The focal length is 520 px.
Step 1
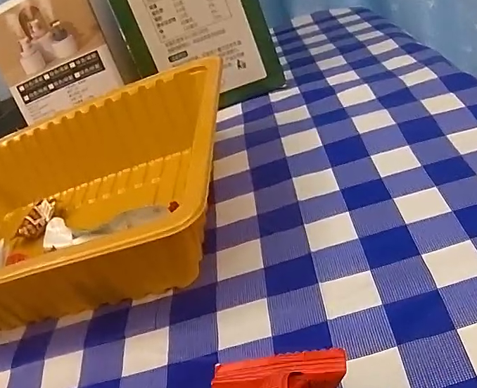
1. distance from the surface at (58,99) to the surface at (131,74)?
3.5 in
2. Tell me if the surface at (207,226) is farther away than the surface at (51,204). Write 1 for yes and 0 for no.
0
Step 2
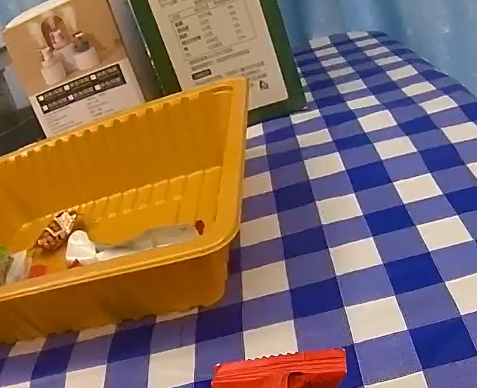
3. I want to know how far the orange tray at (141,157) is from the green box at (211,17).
5.7 in
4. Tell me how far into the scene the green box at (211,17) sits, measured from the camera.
18.3 in
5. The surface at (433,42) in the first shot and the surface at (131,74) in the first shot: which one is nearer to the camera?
the surface at (131,74) in the first shot
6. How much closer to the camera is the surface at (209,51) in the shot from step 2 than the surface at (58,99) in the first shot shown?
4.0 in
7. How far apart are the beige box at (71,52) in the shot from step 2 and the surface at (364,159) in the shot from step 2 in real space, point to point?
13.8 in
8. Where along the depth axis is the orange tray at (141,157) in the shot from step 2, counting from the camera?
17.5 in
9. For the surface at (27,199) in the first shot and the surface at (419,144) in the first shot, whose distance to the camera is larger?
the surface at (27,199) in the first shot
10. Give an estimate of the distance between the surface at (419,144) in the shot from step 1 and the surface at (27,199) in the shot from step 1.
13.5 in
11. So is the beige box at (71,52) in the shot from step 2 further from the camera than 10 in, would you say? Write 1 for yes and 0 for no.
1
